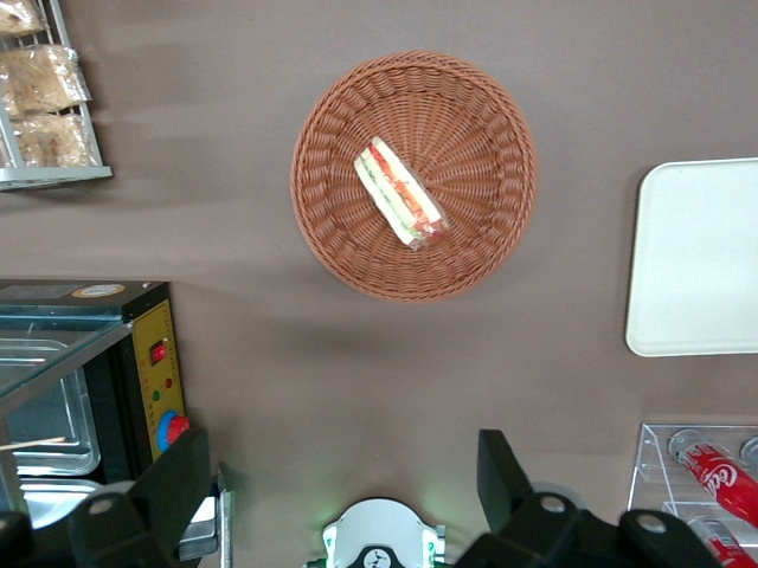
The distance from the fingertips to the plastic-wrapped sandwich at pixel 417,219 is 35.7 cm.
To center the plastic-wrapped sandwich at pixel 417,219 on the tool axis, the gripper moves 5.2 cm to the right and 7.2 cm up.
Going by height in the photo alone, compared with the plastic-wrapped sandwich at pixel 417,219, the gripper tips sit lower.
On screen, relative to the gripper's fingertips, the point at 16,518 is lower.
